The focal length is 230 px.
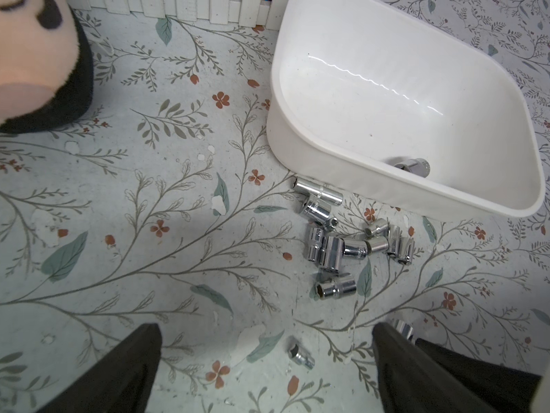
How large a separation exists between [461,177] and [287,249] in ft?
0.705

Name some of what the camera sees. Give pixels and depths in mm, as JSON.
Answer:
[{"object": "stray screw", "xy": [301, 356], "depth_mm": 164}]

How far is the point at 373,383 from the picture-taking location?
0.177 m

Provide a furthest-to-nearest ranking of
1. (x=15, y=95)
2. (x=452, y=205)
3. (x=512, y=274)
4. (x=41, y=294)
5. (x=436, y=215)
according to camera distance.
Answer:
(x=512, y=274), (x=436, y=215), (x=452, y=205), (x=41, y=294), (x=15, y=95)

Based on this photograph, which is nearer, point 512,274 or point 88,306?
point 88,306

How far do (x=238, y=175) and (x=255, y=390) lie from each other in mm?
148

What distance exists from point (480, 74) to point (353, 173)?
197mm

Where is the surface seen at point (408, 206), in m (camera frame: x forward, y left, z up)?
(0.215, -0.123, 0.000)

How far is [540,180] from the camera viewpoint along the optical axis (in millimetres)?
208

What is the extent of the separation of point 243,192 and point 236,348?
0.108 metres

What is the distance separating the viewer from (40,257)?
0.148 meters

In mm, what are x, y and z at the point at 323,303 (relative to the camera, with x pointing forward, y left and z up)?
(185, -38, -72)

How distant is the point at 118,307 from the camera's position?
0.150 metres

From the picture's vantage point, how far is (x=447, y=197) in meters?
0.173

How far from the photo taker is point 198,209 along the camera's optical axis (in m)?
0.181

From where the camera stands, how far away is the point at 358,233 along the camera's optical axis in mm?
211

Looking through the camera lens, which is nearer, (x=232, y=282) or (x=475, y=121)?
(x=232, y=282)

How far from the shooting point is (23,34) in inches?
4.29
